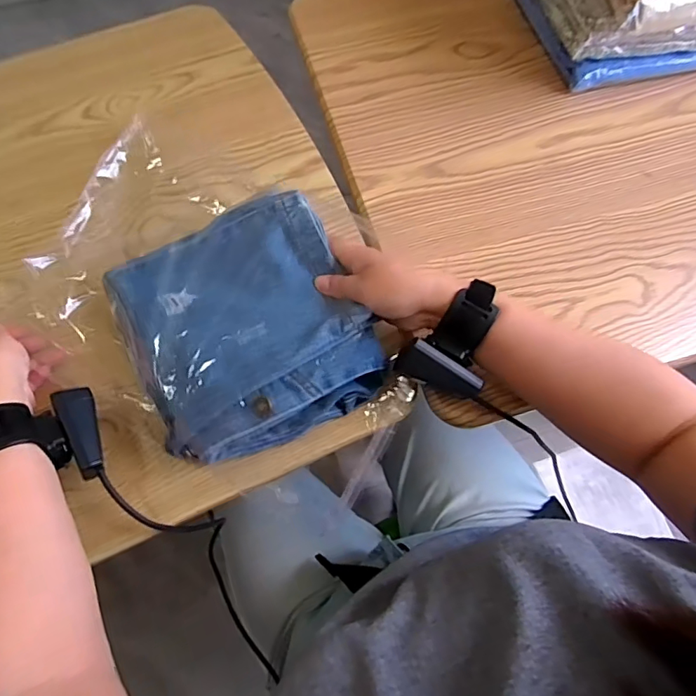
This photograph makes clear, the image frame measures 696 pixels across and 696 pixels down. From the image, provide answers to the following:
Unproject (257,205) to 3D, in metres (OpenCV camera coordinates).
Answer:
(-0.081, -0.128, 0.437)

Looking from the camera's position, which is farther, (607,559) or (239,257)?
(239,257)

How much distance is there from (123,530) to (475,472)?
15.91 inches

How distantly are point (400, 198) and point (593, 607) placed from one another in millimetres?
402

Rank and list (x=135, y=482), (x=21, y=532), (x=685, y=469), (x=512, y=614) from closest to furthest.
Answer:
(x=512, y=614)
(x=21, y=532)
(x=685, y=469)
(x=135, y=482)

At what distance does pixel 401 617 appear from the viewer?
28.8 cm

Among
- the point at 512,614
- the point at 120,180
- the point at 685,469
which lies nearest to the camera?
the point at 512,614

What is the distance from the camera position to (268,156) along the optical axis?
548 millimetres

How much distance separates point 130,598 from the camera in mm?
1024

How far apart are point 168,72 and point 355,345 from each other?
44.3 cm

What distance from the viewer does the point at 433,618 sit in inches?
10.97

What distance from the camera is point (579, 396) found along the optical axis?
1.226ft

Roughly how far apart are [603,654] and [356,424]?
10.17 inches

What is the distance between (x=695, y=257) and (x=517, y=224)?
18.2cm

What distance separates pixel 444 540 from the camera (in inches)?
17.64

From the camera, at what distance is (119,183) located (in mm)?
511

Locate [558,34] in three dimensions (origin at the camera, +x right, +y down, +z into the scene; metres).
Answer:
(0.244, -0.363, 0.566)

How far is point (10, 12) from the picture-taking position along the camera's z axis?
165.8 cm

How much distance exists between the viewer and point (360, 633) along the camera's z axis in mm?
282

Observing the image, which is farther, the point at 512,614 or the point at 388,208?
the point at 388,208

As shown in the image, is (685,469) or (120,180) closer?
(685,469)

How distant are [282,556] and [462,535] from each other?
0.247 m

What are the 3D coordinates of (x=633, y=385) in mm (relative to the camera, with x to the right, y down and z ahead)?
(207, 27, 354)
